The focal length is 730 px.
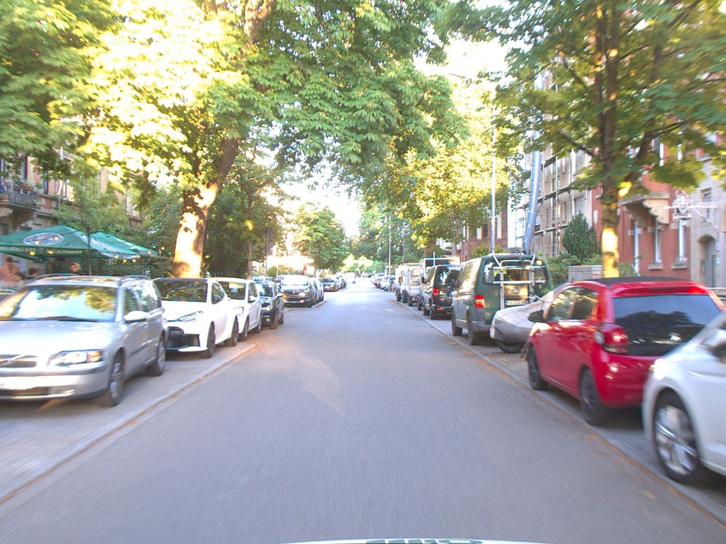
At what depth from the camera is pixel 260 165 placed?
3291 centimetres

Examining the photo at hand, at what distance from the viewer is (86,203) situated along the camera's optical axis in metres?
35.3

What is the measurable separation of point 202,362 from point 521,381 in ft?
18.9

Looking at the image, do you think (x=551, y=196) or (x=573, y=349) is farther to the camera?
(x=551, y=196)

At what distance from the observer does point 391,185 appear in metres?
40.4

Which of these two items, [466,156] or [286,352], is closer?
[286,352]

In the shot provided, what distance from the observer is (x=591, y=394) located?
757 centimetres

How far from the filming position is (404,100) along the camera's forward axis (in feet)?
62.5

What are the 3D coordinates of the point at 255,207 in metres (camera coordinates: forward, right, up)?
(33.33, -4.84, 2.79)

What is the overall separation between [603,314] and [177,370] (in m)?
7.19

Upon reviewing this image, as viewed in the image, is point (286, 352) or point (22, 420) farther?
point (286, 352)

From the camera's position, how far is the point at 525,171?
44.9 meters

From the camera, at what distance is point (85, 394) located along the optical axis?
796cm

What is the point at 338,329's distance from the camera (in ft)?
68.8

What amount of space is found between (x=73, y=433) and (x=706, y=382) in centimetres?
566

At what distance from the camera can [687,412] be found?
5.42 m

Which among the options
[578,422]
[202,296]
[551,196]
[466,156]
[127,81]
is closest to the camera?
[578,422]

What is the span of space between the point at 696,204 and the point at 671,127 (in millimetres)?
13502

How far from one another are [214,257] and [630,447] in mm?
32017

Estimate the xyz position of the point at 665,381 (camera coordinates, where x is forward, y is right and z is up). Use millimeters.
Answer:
(5578, 2334, -804)

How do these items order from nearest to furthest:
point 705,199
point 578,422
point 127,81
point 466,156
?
1. point 578,422
2. point 127,81
3. point 705,199
4. point 466,156

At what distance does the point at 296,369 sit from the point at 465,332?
9097 mm

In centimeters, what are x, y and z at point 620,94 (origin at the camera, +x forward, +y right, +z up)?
(1235, 440, 289)
